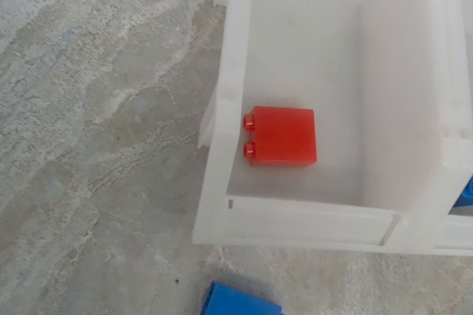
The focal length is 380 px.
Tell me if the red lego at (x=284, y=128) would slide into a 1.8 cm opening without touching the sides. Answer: no
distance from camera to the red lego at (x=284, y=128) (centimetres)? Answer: about 22.5 cm
